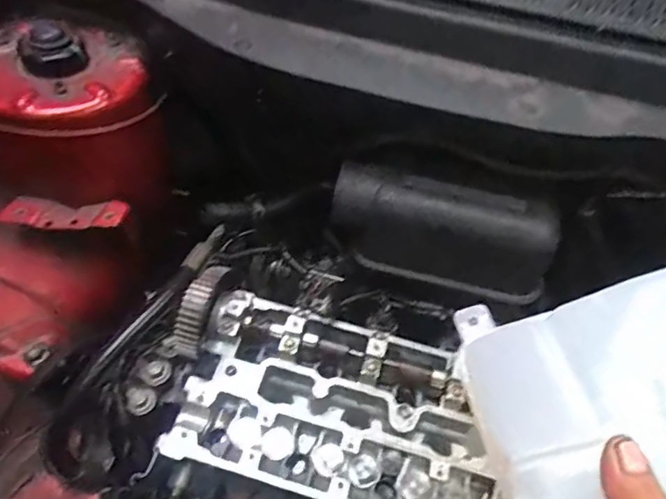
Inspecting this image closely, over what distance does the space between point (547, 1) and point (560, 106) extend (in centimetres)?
10.1

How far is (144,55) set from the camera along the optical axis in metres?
0.572

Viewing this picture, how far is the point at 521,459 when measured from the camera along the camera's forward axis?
0.887ft

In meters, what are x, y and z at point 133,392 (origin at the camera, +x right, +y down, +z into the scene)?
(-0.232, 0.166, 0.600)

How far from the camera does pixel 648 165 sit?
483mm

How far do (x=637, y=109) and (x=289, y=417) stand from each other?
1.484ft

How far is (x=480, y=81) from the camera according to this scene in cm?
45.5

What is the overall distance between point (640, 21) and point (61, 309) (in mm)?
696

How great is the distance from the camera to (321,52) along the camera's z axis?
47.9cm

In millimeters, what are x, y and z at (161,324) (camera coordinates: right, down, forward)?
(-209, 92, 629)

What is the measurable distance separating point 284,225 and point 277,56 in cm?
24.2

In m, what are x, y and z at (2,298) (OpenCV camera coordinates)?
(-0.400, 0.059, 0.623)

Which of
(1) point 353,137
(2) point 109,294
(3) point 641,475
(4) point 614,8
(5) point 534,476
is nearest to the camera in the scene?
(3) point 641,475

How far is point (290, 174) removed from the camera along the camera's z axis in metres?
0.618

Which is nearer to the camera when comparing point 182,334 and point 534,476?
point 534,476

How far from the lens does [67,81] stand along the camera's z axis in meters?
0.566

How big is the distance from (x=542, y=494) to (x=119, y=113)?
0.533 m

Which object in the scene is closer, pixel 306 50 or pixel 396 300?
pixel 306 50

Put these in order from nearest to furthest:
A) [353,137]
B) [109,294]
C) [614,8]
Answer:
[614,8] < [353,137] < [109,294]

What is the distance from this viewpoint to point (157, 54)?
22.18 inches

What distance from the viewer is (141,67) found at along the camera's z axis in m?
0.585

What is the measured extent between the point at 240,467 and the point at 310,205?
12.43 inches
